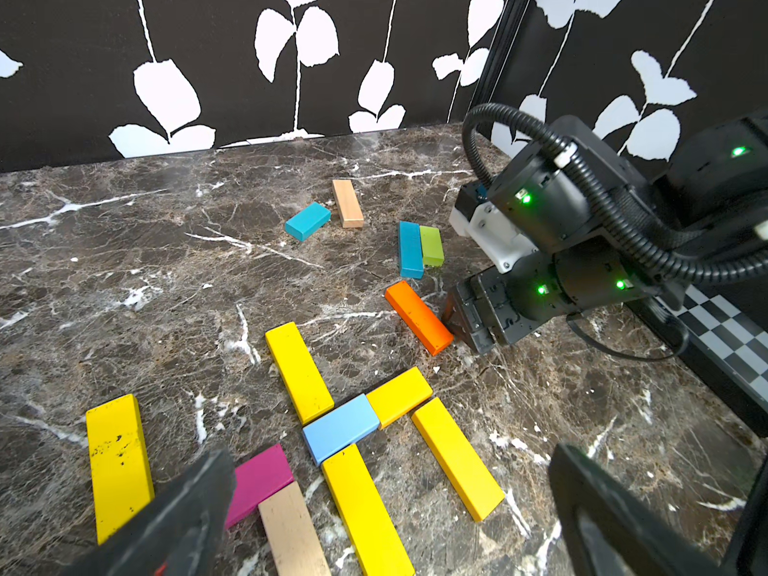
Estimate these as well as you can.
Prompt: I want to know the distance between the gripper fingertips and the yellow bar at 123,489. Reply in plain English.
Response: It's 9 inches.

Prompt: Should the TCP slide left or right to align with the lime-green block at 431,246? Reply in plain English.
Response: Should be right.

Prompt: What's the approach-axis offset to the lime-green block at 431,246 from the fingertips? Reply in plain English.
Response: 14 inches forward.

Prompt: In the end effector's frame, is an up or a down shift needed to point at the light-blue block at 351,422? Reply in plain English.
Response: Move down.

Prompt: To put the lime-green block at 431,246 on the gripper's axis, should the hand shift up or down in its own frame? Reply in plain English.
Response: Move down.

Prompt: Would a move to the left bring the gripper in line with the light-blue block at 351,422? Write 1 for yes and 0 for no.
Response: 1

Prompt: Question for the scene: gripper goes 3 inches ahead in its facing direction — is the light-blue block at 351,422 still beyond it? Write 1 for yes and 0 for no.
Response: 1

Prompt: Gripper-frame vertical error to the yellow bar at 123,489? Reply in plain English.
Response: Move the gripper 5 inches down.

